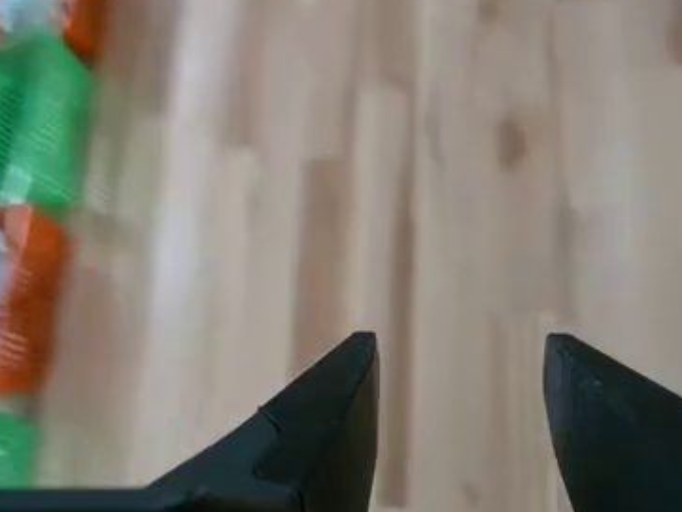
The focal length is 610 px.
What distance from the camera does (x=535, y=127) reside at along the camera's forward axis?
1.237 feet

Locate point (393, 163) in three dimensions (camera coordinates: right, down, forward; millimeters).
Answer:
(37, -63, 417)

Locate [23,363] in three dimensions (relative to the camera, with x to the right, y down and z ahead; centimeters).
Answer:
(-23.5, 8.1, 48.4)

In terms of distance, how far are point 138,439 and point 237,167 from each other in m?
0.209

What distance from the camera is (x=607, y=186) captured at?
13.68 inches

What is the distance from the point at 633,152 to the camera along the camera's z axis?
1.132 ft

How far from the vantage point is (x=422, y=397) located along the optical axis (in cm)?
36.5

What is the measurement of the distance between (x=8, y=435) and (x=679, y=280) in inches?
18.40

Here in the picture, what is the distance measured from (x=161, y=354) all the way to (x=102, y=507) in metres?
0.444

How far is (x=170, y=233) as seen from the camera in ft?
1.604

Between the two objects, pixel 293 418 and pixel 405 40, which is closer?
pixel 293 418

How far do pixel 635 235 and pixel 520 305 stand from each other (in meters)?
0.077

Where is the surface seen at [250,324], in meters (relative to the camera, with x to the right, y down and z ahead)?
(-0.061, 0.047, 0.434)

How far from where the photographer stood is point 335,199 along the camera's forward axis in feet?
1.410

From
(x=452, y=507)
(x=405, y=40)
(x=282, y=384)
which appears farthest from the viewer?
(x=405, y=40)

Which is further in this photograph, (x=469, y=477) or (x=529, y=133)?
(x=529, y=133)

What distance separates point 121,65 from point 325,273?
297 millimetres

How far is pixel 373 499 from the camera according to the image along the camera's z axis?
362mm

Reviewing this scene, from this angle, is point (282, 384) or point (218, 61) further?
point (218, 61)

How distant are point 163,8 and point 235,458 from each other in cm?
57.3

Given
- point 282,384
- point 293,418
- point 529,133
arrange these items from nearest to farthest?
point 293,418, point 529,133, point 282,384

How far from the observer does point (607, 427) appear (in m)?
0.075

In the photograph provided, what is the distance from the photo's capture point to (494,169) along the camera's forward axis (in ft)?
1.255
